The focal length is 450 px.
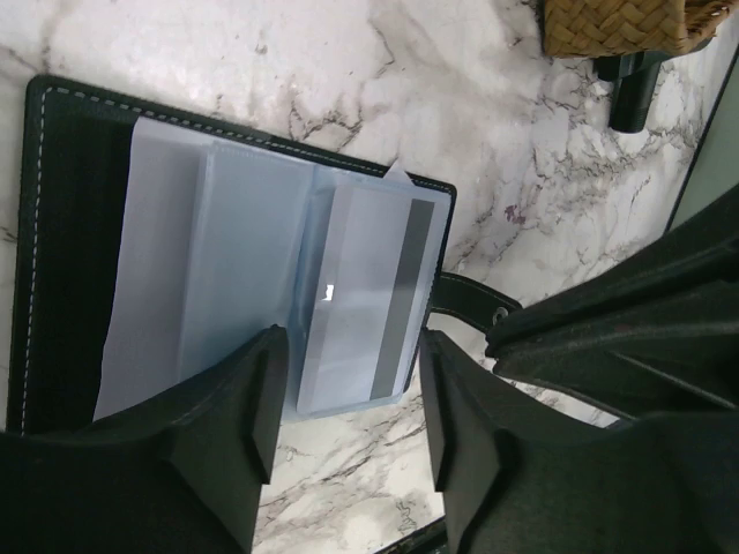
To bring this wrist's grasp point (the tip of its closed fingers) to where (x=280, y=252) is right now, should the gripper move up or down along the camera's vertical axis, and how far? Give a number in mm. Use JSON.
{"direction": "up", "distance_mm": 29}

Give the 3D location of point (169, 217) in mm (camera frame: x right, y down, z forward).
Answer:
(-56, -18, 123)

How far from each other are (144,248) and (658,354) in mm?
160

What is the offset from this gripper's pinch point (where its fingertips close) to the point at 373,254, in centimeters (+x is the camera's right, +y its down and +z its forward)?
(0.7, -2.9, 1.9)

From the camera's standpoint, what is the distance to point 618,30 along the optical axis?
195mm

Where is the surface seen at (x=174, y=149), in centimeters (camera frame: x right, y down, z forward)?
(-5.2, -3.5, 11.7)

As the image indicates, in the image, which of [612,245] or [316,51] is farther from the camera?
[612,245]

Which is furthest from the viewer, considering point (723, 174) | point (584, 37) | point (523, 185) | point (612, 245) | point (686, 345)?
point (723, 174)

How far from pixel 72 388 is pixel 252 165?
0.08 metres

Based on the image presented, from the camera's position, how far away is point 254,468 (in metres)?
0.11

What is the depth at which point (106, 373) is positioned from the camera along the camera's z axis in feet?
0.41

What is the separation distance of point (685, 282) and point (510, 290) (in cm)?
13.7

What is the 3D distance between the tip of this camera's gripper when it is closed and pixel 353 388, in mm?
41

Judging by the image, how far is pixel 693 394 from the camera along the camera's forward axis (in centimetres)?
15.8

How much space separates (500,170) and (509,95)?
1.44 inches

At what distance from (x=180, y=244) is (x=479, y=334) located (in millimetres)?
190

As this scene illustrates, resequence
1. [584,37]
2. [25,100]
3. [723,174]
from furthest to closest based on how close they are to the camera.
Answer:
1. [723,174]
2. [584,37]
3. [25,100]

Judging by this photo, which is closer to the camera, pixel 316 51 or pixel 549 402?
pixel 316 51

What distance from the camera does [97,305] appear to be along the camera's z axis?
12.1cm

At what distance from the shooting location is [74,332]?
0.392 feet

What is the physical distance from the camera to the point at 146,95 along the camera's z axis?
117 mm

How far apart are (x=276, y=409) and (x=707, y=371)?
143 mm

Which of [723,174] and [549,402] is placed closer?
[549,402]

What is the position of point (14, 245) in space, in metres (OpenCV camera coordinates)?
(-0.086, -0.009, 0.108)

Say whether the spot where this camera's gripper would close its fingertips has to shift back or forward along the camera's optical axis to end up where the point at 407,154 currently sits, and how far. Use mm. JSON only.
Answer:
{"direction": "forward", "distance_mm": 37}

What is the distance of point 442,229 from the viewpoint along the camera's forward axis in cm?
19.0

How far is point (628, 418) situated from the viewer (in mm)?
159
